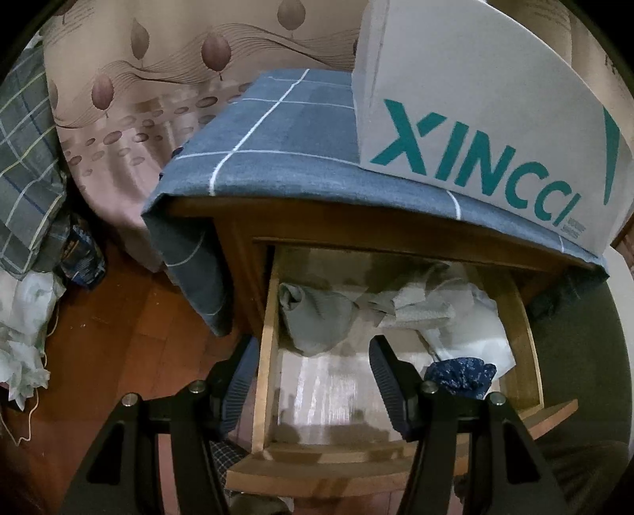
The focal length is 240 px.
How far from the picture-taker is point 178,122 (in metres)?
0.347

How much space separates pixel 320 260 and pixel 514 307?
12.44 inches

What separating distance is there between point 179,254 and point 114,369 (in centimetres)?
57.2

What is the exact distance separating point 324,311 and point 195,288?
14.0cm

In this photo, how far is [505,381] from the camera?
0.845 feet

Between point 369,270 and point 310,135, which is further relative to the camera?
point 369,270

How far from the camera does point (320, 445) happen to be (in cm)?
21.5

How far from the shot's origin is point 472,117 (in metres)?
0.081

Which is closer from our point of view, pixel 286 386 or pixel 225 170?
pixel 225 170

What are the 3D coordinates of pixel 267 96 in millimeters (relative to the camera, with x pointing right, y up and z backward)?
(-47, 183, -202)

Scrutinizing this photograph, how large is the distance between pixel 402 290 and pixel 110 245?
947mm

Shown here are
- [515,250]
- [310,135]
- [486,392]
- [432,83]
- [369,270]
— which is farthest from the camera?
[369,270]

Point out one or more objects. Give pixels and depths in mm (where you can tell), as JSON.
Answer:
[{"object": "white box", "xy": [476, 118], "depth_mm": 81}, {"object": "open drawer", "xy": [264, 357]}]

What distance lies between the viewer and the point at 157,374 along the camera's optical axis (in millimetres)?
465

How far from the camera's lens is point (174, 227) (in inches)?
5.90

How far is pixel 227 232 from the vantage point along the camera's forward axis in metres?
0.189

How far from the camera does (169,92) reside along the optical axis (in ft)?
0.957

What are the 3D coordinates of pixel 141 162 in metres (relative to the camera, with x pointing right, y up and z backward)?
(-0.367, 0.237, -0.387)
